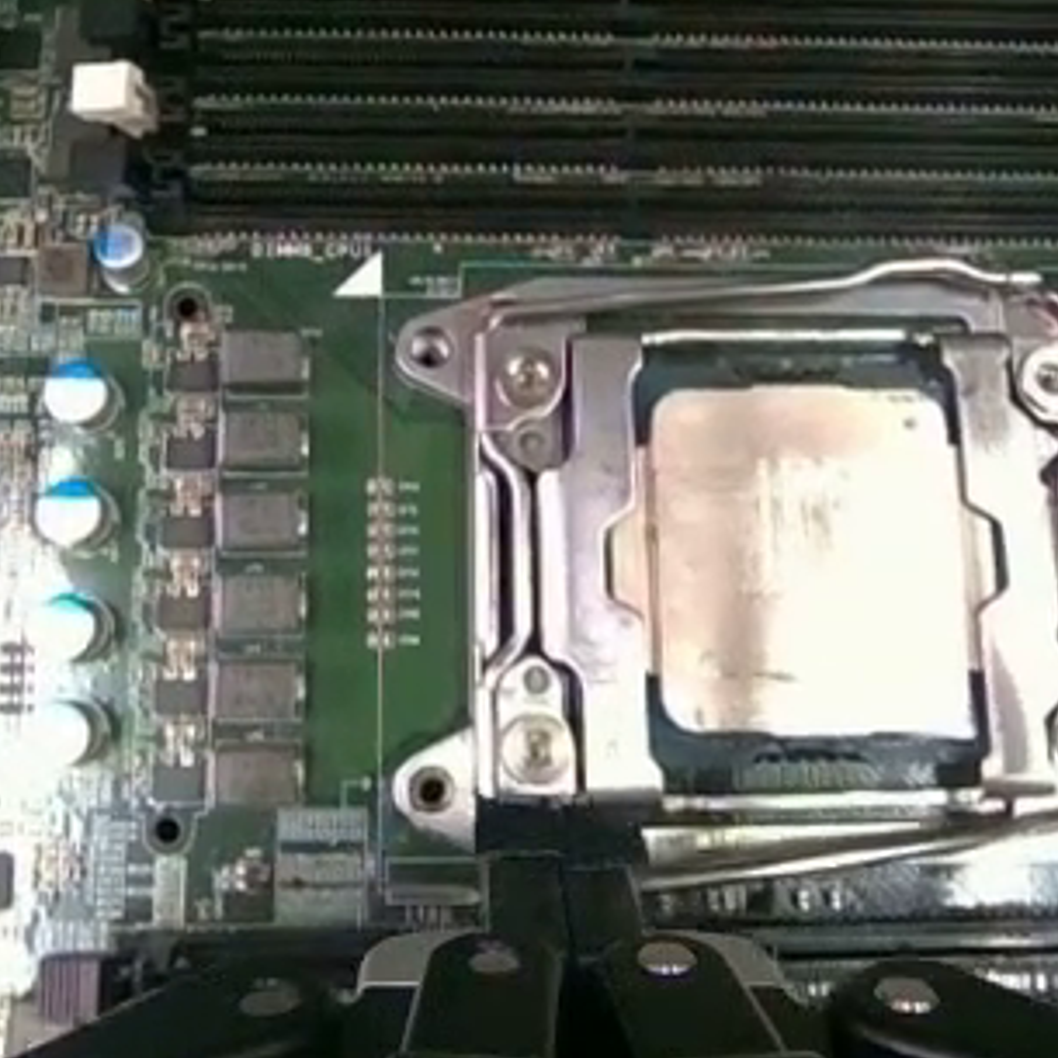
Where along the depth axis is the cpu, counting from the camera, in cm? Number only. 17
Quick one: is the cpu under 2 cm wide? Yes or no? No
